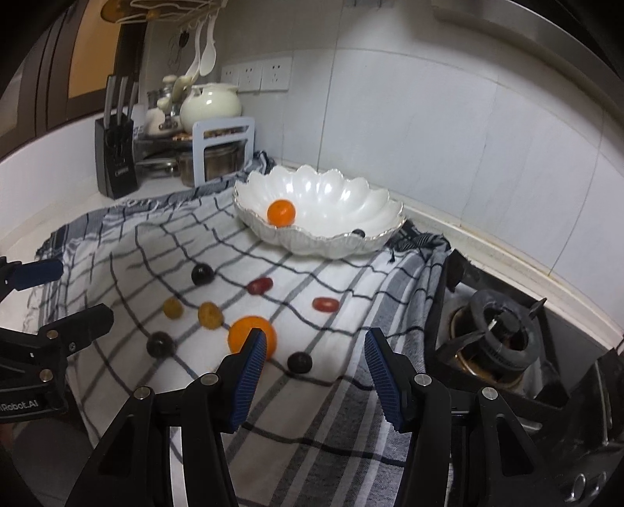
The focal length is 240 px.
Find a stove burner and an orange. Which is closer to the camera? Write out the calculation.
Stove burner: at (499, 333), depth ≈ 20.8 cm
Orange: at (280, 213), depth ≈ 36.8 cm
Comparison: 20.8 < 36.8
Answer: stove burner
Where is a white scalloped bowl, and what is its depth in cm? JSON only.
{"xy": [332, 204], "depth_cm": 47.3}
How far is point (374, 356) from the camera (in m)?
0.10
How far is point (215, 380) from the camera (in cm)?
7.3
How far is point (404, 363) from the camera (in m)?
0.09
